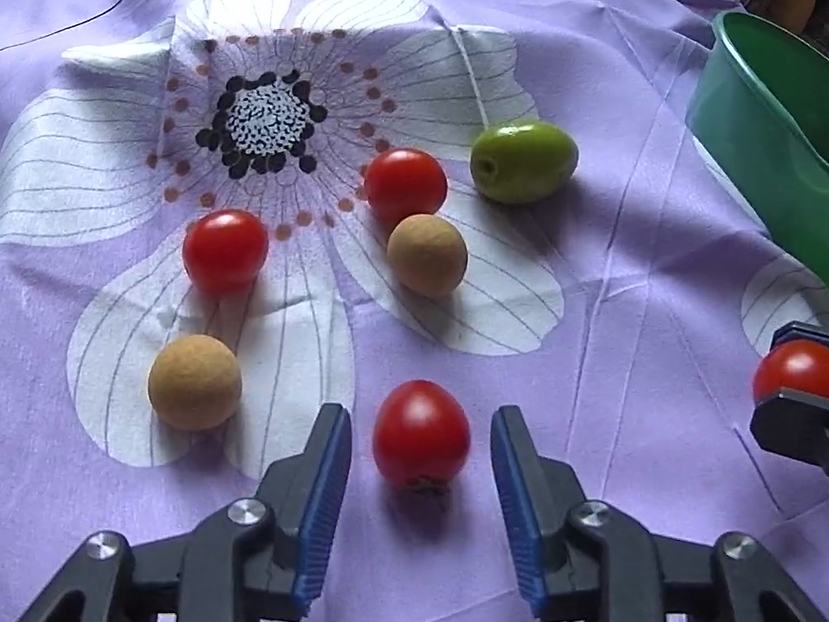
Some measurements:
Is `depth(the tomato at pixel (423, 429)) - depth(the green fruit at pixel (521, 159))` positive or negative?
negative
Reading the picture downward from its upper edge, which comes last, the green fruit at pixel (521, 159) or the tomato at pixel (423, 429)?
the tomato
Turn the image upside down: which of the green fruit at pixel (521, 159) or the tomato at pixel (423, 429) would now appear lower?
the green fruit
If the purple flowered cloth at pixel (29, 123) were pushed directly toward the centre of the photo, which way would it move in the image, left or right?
right
